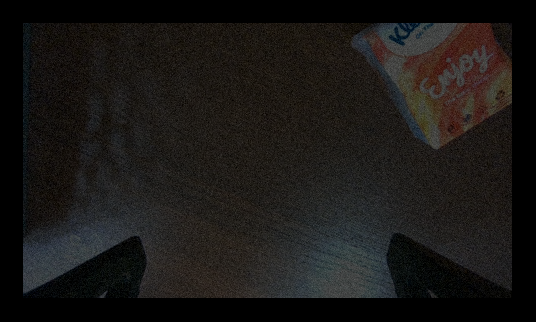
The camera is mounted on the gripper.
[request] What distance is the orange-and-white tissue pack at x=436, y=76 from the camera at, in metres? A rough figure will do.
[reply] 0.12m
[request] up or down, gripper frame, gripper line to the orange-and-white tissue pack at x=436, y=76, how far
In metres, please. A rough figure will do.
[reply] Up: 0.06m
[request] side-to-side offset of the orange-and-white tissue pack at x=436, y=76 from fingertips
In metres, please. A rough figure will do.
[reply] Right: 0.08m
